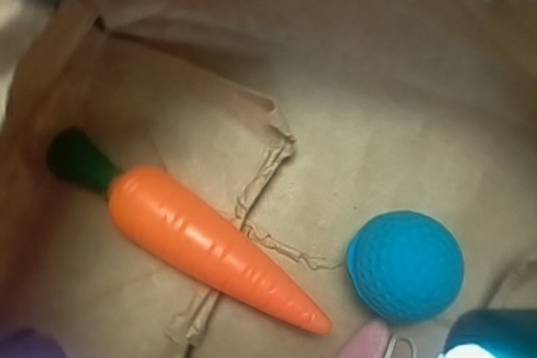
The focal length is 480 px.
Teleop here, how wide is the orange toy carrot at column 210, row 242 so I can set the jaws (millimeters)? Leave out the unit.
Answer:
26
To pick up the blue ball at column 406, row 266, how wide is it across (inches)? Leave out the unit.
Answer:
1.6
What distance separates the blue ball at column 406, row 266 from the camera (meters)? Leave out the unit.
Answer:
0.163
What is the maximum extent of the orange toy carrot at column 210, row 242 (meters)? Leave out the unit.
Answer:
0.127
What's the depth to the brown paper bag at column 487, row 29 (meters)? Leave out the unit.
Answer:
0.149
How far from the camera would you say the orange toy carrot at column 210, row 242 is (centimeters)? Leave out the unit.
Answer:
17.2
